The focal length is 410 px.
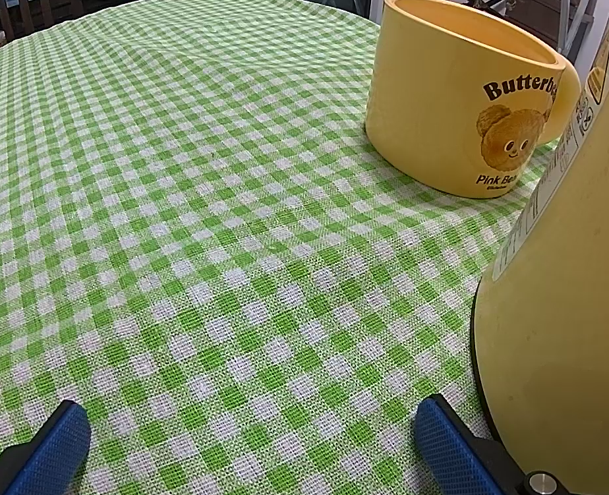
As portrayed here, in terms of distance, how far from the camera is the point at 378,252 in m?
0.154

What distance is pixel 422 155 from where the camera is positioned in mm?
179

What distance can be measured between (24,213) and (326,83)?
0.196 m

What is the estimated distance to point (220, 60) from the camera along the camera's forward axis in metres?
0.271

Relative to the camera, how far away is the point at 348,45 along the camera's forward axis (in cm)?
30.8

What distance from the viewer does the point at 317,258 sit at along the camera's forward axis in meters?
0.151

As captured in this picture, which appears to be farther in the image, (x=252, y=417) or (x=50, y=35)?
(x=50, y=35)

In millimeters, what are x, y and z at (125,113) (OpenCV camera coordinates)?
(-104, -82, 216)

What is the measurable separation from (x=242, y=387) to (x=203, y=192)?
9.1 cm

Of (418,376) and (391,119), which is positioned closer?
(418,376)

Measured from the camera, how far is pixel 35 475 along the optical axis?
2.51 inches

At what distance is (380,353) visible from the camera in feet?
0.418

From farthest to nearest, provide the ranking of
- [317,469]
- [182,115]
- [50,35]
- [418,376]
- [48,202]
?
[50,35]
[182,115]
[48,202]
[418,376]
[317,469]

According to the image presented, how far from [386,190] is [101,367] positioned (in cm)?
13.9

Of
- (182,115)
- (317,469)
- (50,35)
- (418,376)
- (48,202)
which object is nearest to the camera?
(317,469)

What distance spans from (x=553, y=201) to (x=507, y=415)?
6.4cm

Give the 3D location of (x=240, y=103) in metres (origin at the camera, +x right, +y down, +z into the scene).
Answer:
(-0.036, -0.085, 0.226)

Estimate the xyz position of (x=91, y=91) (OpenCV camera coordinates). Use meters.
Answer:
(-0.143, -0.112, 0.239)

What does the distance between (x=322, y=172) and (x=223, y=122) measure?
6.6 centimetres

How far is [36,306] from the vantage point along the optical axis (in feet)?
0.412

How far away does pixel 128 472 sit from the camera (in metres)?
0.093

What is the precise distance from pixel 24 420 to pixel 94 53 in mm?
312

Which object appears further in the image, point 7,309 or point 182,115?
point 182,115
